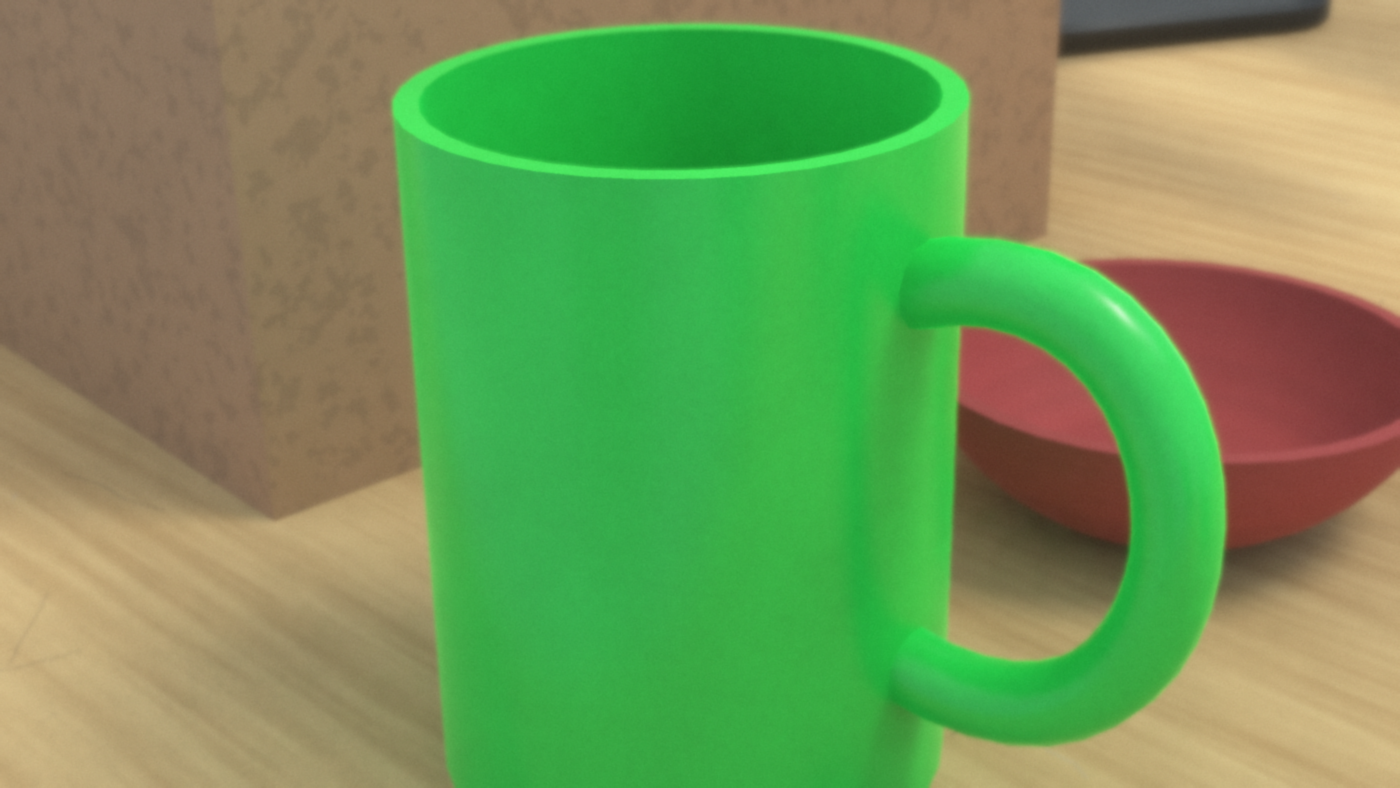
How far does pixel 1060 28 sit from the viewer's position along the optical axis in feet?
1.91

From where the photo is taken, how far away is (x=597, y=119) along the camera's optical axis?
0.26 m

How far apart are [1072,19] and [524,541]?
1.352 feet

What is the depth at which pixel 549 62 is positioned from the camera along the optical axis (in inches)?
9.92

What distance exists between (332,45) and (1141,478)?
156mm

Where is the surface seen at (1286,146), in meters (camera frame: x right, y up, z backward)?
(0.151, 0.064, -0.502)

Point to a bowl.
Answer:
(1250, 381)

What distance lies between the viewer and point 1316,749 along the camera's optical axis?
258mm

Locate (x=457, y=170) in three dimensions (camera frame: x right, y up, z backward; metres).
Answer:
(-0.026, 0.024, -0.207)

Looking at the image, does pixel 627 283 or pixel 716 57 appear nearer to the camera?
pixel 627 283

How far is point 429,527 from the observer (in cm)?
24.0

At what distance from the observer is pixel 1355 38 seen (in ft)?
1.98

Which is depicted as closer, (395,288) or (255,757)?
(255,757)

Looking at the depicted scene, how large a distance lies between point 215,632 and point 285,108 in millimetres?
80

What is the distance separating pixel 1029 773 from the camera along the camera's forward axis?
0.25 m

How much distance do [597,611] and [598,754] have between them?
0.02 metres

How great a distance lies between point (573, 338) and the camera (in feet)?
0.68

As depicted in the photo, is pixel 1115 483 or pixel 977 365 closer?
pixel 1115 483
